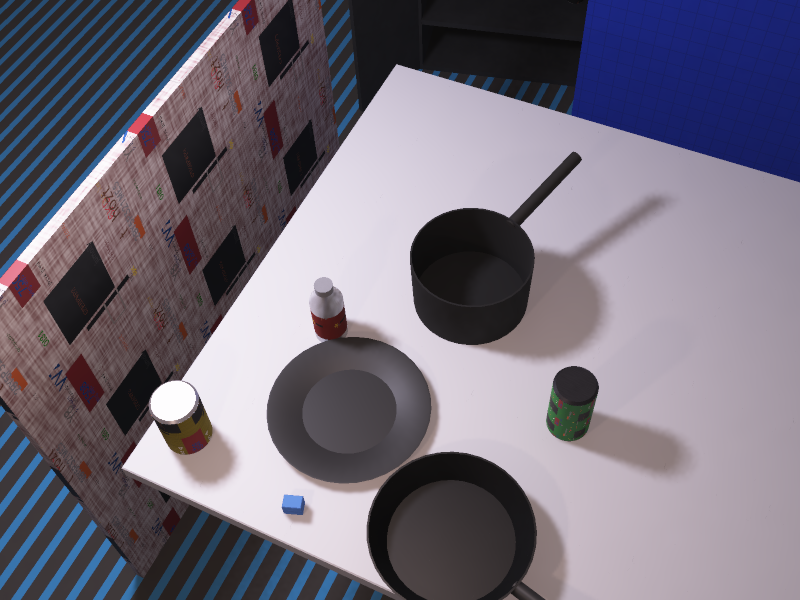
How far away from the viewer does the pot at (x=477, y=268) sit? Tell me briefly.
Around 1.66 metres.

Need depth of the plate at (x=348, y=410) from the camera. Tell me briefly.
Roughly 1.51 metres from the viewpoint.

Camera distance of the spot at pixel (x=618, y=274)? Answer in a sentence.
The spot at pixel (x=618, y=274) sits about 1.64 metres away.

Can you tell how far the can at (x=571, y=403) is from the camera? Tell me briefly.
Roughly 1.37 metres.

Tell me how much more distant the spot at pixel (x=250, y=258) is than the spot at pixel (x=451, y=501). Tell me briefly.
Around 0.63 metres deeper.

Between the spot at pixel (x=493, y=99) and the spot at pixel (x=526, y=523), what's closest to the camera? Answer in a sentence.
The spot at pixel (x=526, y=523) is closest.

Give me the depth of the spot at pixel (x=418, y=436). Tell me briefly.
1.46 metres.

